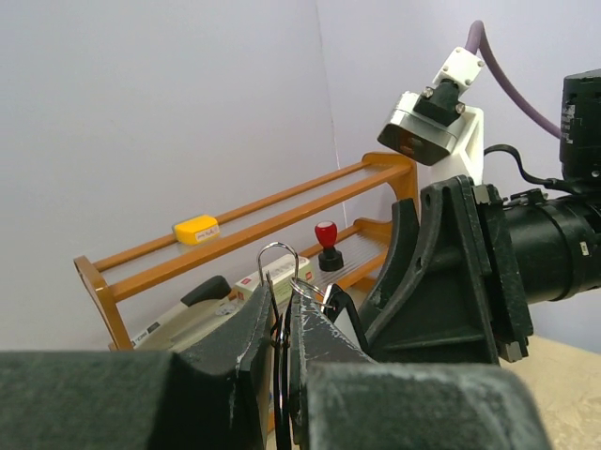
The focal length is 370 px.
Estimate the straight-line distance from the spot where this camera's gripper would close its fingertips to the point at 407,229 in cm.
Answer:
11.7

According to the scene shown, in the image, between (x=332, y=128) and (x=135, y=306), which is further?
(x=332, y=128)

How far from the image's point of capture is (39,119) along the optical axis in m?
0.422

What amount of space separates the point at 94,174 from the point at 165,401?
20.58 inches

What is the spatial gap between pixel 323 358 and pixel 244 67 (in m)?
0.619

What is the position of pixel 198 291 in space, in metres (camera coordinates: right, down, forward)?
(-0.141, 0.083, 0.483)

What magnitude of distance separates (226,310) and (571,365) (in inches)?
20.21

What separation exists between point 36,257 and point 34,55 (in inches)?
9.25

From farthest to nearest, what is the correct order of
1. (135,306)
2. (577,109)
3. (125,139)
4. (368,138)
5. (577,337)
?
1. (368,138)
2. (577,337)
3. (135,306)
4. (125,139)
5. (577,109)

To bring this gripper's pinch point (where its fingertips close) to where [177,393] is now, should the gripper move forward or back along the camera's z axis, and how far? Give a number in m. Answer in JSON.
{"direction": "back", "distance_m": 0.115}

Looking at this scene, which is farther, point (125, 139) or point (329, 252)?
point (329, 252)

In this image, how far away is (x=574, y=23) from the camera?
0.462 m

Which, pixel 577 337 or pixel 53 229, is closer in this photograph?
pixel 53 229

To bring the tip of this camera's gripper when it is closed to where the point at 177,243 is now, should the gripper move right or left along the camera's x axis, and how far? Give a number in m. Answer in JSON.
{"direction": "left", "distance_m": 0.145}

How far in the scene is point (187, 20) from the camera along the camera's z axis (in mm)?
524

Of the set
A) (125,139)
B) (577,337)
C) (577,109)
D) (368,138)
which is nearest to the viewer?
(577,109)

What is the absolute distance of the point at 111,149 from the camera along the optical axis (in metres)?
0.483

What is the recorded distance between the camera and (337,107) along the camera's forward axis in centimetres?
76.1

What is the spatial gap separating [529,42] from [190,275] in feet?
1.982

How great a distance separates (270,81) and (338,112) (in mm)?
173

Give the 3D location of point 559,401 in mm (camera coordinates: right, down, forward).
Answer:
(339, 232, 482)

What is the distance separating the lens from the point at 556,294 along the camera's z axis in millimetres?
195

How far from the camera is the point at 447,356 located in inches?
7.19

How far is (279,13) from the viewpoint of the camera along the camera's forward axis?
2.107ft

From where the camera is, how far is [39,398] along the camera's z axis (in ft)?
0.104

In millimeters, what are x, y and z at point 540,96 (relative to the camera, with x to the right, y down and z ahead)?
(335, -188, 514)

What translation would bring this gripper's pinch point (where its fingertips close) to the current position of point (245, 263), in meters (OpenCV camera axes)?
(-0.101, 0.040, 0.521)
